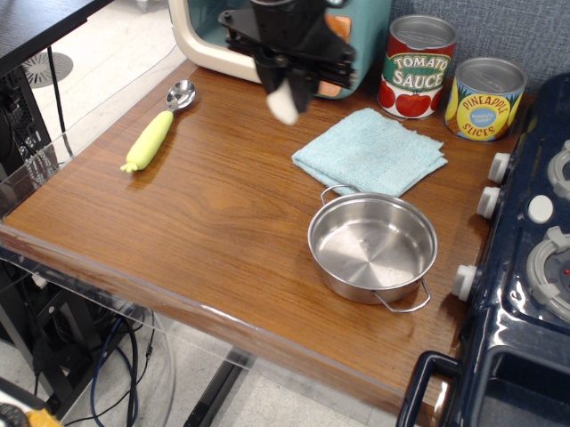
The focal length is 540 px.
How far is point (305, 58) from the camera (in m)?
0.363
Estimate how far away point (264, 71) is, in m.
0.382
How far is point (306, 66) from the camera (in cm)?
36.5
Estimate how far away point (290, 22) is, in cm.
33.0
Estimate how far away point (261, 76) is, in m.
0.390
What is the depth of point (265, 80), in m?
0.392
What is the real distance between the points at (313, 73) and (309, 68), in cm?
0.8
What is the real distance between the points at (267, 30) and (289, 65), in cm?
3.8
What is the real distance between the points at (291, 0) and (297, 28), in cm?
2.8
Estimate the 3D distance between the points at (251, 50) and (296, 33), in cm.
5.4
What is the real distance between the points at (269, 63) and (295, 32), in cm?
4.2
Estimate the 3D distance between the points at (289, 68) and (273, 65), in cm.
1.2
